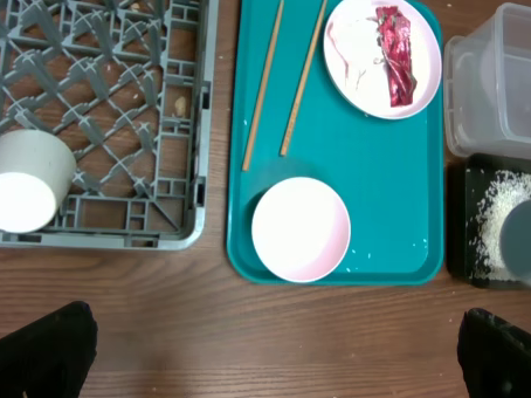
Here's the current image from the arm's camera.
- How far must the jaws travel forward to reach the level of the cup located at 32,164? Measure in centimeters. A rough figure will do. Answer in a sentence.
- The axial distance from the jaws to the cup located at 32,164 is 22 cm.
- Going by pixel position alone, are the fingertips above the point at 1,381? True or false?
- True.
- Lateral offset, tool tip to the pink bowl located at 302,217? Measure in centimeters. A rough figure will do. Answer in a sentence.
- Compared with the fingertips, the pink bowl located at 302,217 sits off to the side by 3 cm right.
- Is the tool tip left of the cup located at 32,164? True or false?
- false
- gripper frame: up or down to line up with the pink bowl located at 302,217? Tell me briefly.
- Shift down.
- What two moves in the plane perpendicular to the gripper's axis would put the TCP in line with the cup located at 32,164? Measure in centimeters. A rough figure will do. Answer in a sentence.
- It's 21 cm left and 5 cm down in the gripper's frame.
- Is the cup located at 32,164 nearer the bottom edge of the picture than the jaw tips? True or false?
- False.
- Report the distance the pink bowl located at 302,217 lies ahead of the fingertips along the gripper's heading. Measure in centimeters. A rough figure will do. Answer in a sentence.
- To be level with the pink bowl located at 302,217, the gripper must still advance 33 cm.
